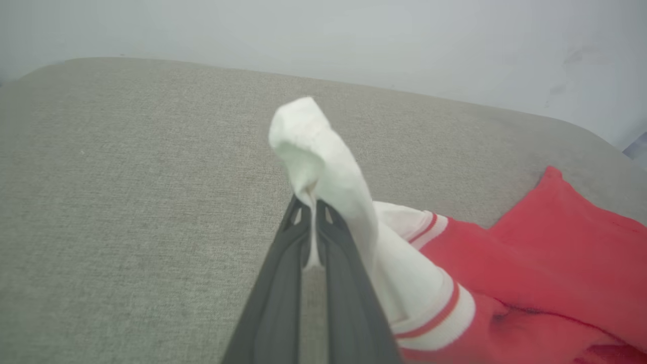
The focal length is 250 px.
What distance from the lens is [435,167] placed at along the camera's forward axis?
27.7cm

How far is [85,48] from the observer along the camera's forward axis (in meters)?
0.510

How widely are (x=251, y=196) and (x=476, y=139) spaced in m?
0.317

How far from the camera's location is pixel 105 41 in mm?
507

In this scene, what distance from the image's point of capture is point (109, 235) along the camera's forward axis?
16.7cm

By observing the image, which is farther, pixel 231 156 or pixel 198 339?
pixel 231 156

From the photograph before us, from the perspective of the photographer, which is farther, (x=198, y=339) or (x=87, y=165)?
(x=87, y=165)

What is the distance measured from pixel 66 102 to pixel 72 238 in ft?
0.656

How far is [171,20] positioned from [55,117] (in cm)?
35.7

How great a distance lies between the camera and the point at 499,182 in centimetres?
28.0

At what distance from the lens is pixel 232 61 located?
21.85 inches

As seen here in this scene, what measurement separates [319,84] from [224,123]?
18.8 cm

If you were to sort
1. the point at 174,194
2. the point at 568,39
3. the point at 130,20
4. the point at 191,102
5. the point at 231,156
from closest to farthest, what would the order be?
the point at 174,194, the point at 231,156, the point at 191,102, the point at 130,20, the point at 568,39

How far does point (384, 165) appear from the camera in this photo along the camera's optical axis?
0.864 ft

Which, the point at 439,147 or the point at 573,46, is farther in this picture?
the point at 573,46

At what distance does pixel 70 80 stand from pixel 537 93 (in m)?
1.000

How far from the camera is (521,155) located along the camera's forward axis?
0.336 meters

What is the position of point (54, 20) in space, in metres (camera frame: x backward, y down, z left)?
(-0.469, -0.317, 0.548)

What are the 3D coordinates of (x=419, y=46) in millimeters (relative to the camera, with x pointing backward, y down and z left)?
(-562, -295, -226)

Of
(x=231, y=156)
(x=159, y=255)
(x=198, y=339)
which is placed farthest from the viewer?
(x=231, y=156)

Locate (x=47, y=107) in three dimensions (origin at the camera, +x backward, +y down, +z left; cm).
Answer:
(-25.5, -7.3, 30.0)

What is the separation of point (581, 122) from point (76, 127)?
1.183m

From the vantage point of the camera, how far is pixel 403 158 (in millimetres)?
279
